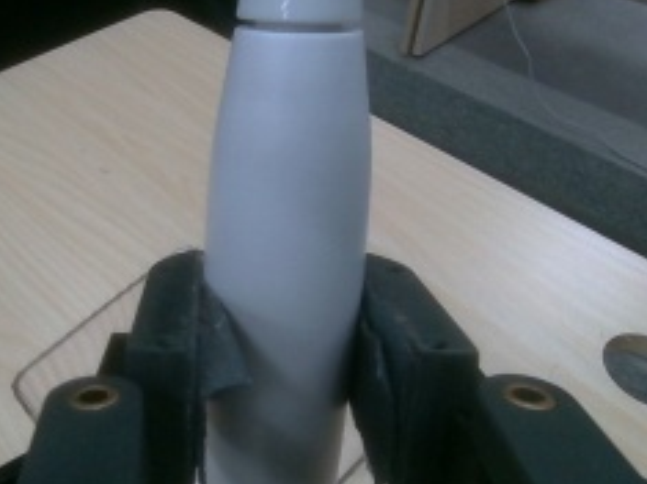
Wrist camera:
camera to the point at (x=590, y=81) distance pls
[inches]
78.8 inches.

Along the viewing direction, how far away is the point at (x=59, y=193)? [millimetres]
420 millimetres.

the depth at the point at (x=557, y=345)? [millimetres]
381 millimetres.

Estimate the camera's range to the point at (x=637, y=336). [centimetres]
39.5 centimetres.

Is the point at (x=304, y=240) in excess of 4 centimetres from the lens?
Yes.

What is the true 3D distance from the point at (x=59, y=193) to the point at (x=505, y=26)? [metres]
2.066 metres.

